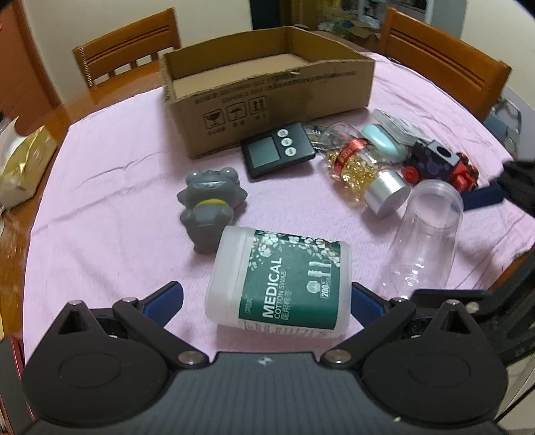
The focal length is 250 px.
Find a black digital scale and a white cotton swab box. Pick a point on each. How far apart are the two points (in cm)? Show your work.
Black digital scale: at (278, 151), depth ≈ 23.8 cm
White cotton swab box: at (278, 280), depth ≈ 13.0 cm
Gap in the image plane ≈ 10.3 cm
Depth gap = 23.8 - 13.0 = 10.8 cm
Straight-line distance = √(gap in the image plane² + depth gap²) = √(10.3² + 10.8²) = 14.9 cm
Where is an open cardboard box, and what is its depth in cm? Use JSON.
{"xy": [267, 100], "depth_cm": 23.8}
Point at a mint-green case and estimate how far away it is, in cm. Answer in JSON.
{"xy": [384, 142], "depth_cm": 23.2}
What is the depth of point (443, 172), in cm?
18.6
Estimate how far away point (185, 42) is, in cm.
155.9
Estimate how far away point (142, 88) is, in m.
0.408
